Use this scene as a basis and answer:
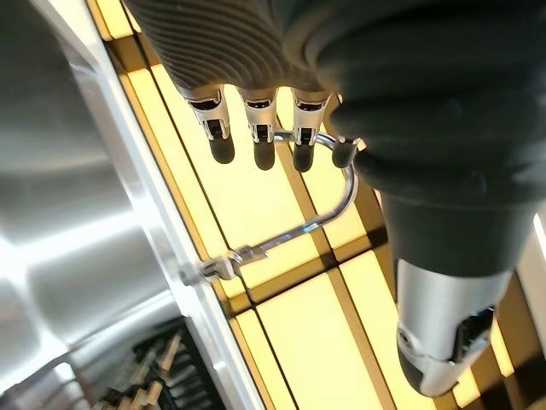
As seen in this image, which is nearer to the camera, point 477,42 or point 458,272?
point 477,42

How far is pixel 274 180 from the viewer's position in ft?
2.15

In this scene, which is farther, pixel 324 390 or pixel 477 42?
pixel 324 390

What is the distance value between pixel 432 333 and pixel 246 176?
23.51 inches

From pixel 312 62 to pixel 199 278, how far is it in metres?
0.43

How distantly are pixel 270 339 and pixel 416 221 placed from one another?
0.64 meters

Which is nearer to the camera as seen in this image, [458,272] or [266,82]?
[458,272]

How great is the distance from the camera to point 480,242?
5.6 cm

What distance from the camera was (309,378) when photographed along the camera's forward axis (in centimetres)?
64.9

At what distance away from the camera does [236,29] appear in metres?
0.07

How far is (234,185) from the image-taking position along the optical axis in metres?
0.64

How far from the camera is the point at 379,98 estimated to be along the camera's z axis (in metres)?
0.05

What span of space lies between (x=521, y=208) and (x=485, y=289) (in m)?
0.02

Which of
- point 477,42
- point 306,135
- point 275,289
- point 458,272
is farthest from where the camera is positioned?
point 275,289

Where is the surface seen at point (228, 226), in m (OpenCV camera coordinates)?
(-0.118, 0.018, 0.638)

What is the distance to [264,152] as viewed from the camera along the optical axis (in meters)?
0.18

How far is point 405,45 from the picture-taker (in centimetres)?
4.6

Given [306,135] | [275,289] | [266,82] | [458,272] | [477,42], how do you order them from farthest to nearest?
[275,289] → [306,135] → [266,82] → [458,272] → [477,42]

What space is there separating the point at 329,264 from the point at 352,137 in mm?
622

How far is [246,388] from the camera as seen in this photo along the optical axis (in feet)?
1.59

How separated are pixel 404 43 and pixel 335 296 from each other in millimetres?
663

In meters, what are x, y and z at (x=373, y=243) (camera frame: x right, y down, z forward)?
(0.244, 0.062, 0.681)

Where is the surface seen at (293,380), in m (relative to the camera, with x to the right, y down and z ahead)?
(0.038, 0.387, 0.642)
